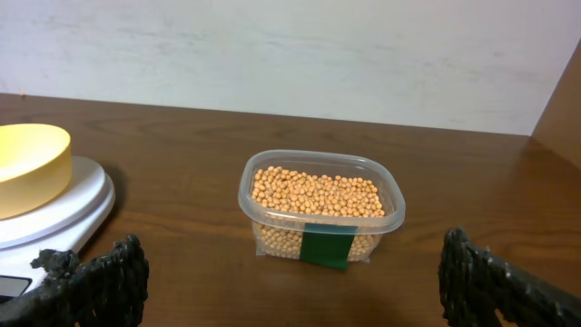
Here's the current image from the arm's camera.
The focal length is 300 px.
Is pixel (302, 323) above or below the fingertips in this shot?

Below

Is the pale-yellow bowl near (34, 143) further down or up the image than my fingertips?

Up

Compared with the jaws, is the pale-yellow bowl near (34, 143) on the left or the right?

Left

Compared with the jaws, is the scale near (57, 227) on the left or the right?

Left

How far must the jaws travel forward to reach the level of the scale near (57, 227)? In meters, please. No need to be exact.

0.14 meters

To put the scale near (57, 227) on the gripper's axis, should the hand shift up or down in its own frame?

Down

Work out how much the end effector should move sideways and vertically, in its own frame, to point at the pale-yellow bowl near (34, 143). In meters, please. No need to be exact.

0.28 meters to the left, 0.04 meters down

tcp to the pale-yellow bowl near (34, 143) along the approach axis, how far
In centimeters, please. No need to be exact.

22 centimeters

